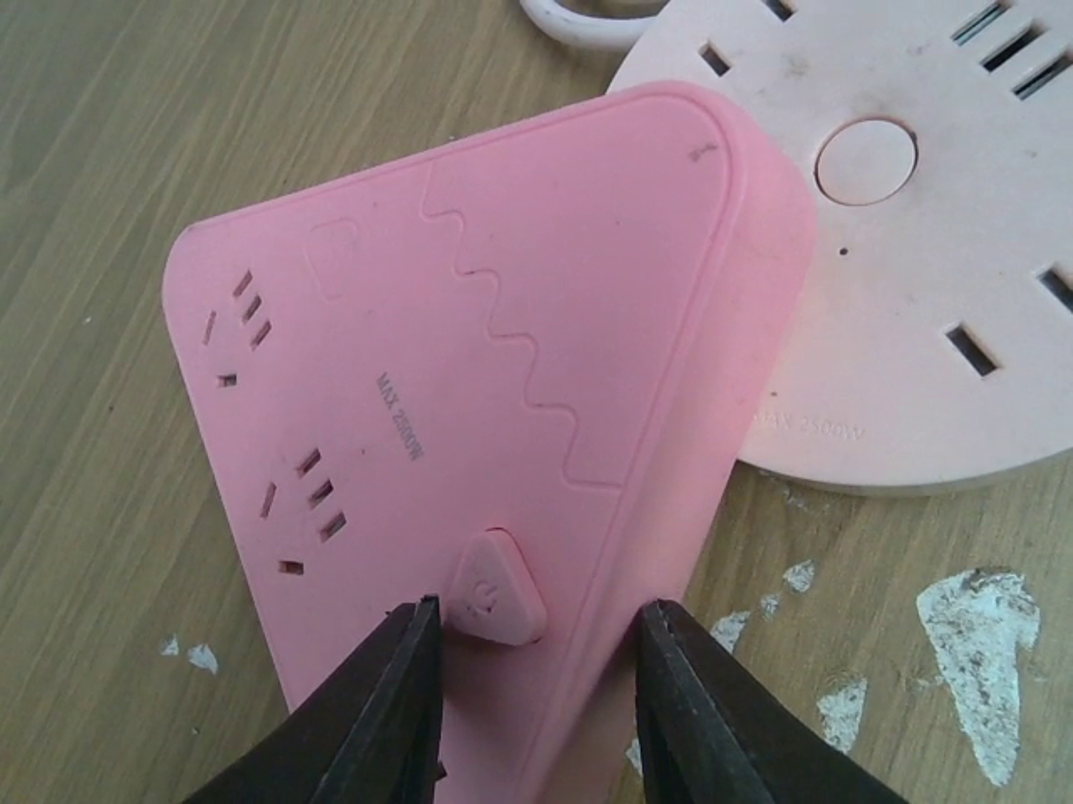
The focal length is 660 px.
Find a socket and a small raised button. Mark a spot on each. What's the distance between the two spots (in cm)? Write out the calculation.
Socket: pixel (487, 386), depth ~ 9.0 cm
Small raised button: pixel (490, 590), depth ~ 8.6 cm
Offset in the image plane ~ 2.7 cm
Depth offset = 9.0 - 8.6 = 0.4 cm
Total distance = sqrt(offset in the image plane**2 + depth offset**2) = sqrt(2.7**2 + 0.4**2) = 2.7 cm
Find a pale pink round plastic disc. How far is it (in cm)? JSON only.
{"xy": [906, 252], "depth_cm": 10.1}
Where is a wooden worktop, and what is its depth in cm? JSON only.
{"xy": [101, 168], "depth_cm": 21.4}
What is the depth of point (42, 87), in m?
0.235
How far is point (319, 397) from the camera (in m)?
0.111
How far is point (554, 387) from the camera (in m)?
0.084
